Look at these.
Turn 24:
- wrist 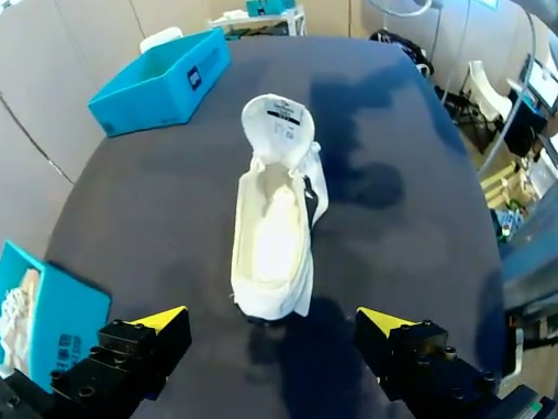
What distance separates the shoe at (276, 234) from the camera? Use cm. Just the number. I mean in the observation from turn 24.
28.7
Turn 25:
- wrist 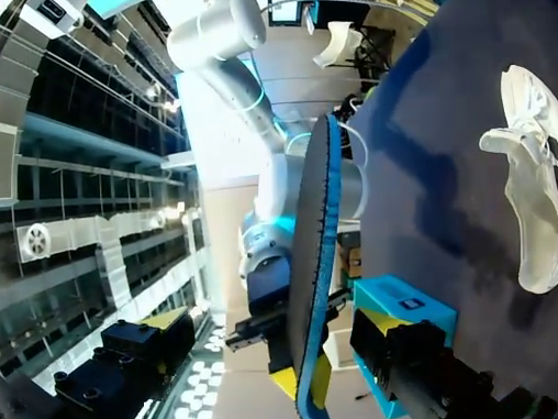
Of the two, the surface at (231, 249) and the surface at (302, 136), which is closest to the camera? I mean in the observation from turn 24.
surface at (302, 136)
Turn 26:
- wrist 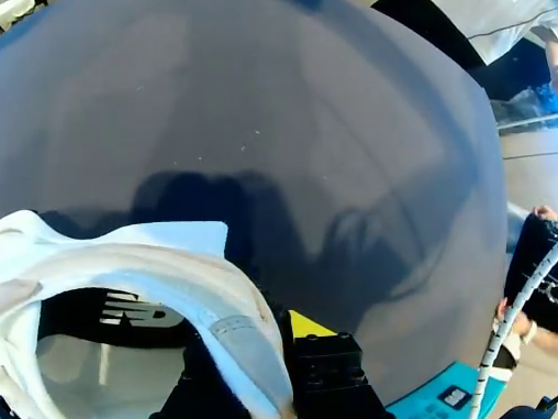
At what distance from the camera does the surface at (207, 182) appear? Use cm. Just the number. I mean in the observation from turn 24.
38.8
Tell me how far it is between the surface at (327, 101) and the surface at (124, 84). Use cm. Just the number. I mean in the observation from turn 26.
19.7
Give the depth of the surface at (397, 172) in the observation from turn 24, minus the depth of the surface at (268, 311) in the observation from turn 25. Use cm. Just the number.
13.6
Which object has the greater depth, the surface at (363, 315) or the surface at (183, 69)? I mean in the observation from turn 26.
surface at (363, 315)
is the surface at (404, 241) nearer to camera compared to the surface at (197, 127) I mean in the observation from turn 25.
Yes
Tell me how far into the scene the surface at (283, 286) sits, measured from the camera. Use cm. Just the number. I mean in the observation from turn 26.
19.0
